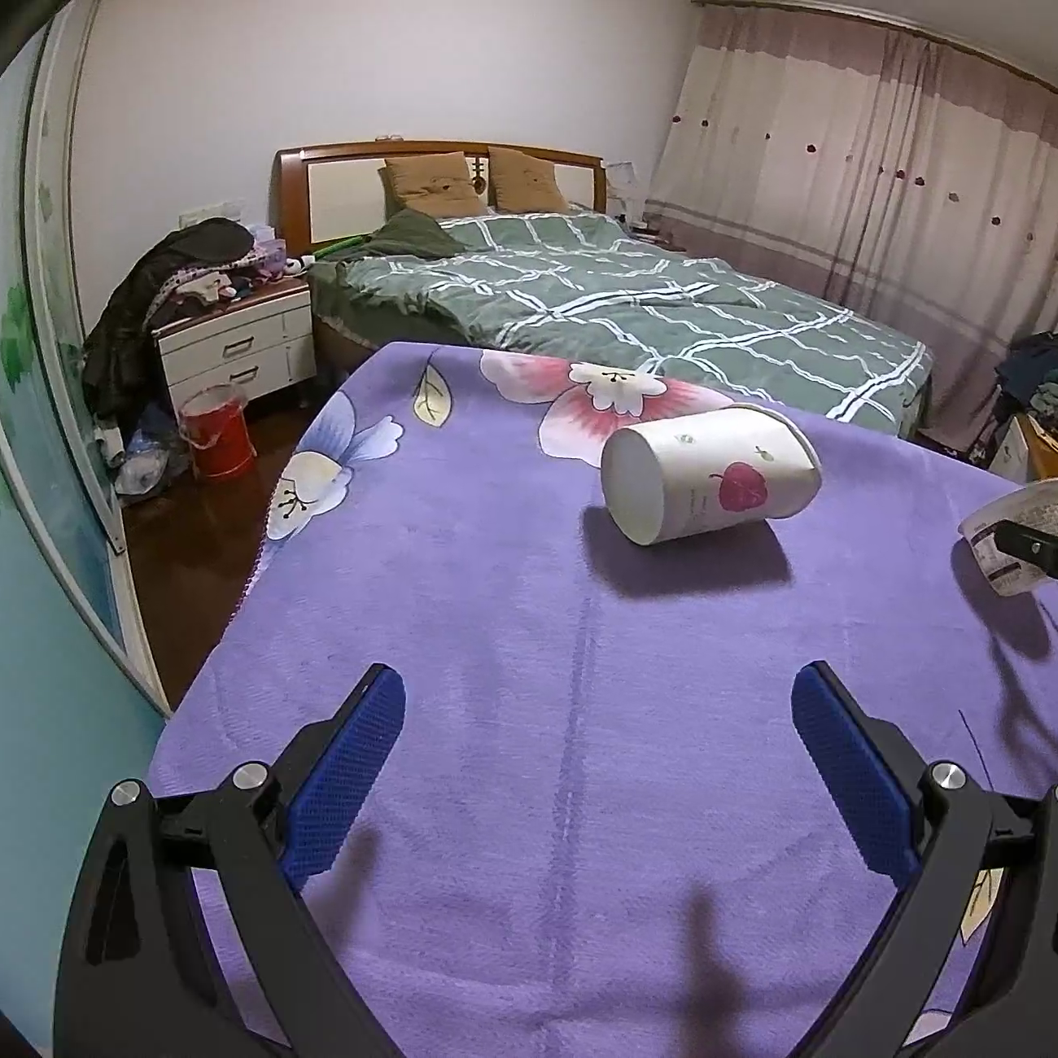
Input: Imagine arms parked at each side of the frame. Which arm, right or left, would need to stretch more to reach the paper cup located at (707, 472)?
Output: left
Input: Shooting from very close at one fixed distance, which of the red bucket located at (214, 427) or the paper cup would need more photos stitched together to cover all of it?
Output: the red bucket
